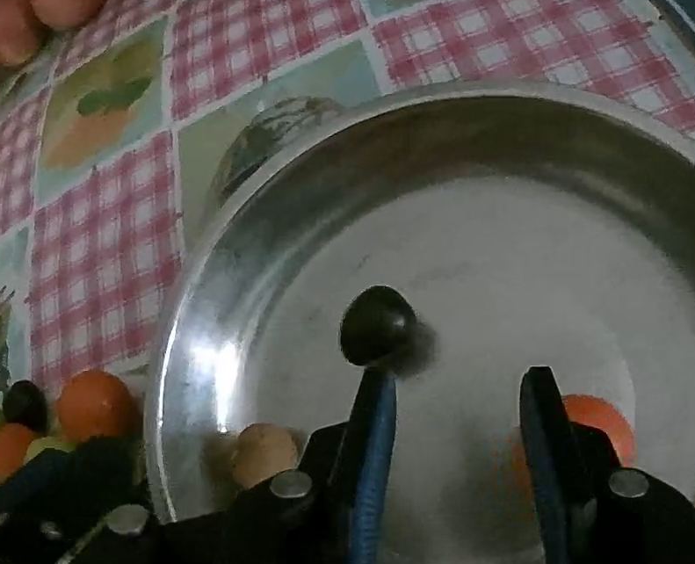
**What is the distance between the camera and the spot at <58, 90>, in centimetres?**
Depth: 35.5 cm.

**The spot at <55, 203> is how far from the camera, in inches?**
12.2 in or so.

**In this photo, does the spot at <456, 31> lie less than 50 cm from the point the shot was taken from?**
yep

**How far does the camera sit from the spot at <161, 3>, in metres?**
Roughly 0.347 m.

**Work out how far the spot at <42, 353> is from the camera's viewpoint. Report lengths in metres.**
The spot at <42, 353> sits about 0.273 m away.

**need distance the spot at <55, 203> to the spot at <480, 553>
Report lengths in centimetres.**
About 30.7 cm, straight-line.

